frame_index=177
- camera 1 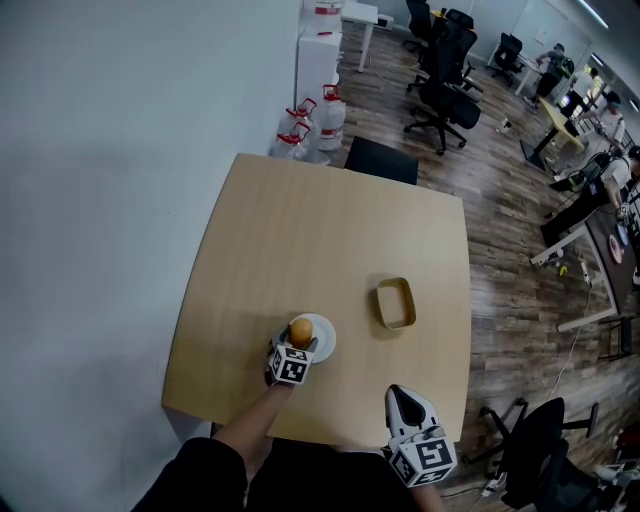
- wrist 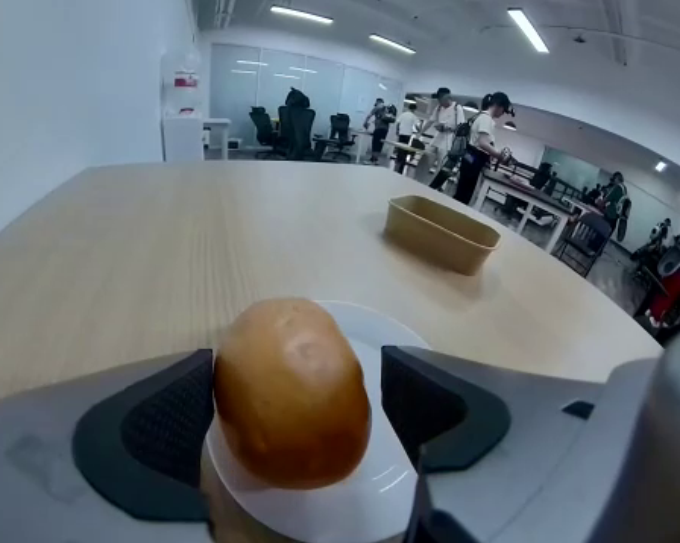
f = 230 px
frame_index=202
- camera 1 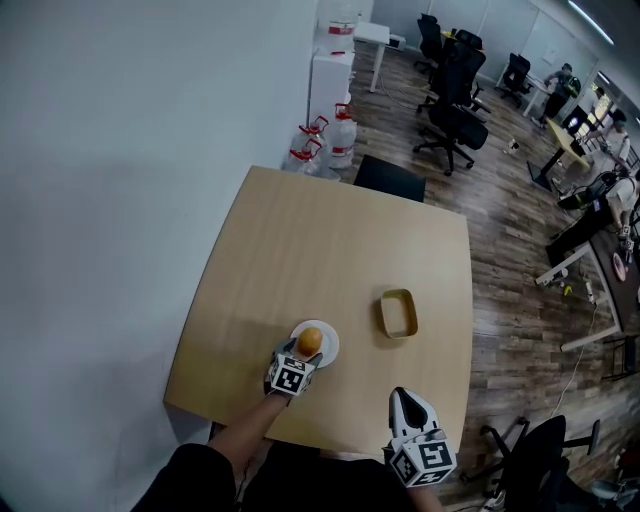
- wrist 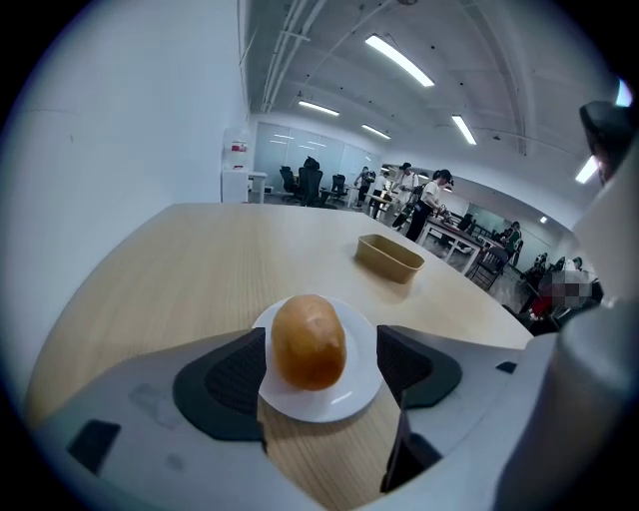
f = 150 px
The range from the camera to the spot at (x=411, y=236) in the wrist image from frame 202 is two thousand one hundred thirty-three millimetres.
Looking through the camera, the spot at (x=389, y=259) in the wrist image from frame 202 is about two hundred ninety-five millimetres away.
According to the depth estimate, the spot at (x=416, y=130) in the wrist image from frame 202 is three thousand six hundred fifty-nine millimetres from the camera.
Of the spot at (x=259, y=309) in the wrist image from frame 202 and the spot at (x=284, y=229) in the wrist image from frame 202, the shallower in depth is the spot at (x=259, y=309) in the wrist image from frame 202.
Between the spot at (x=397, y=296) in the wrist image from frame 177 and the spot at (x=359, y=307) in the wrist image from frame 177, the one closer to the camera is the spot at (x=359, y=307) in the wrist image from frame 177.
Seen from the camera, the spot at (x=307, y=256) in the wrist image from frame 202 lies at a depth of three hundred twenty-two millimetres.
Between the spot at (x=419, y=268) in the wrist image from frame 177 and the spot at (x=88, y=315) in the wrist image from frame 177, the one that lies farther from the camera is the spot at (x=419, y=268) in the wrist image from frame 177.
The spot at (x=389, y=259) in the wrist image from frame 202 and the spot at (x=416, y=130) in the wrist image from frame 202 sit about six thousand two hundred eight millimetres from each other.
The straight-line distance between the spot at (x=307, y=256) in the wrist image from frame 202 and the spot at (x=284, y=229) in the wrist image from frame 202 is one hundred sixty millimetres.
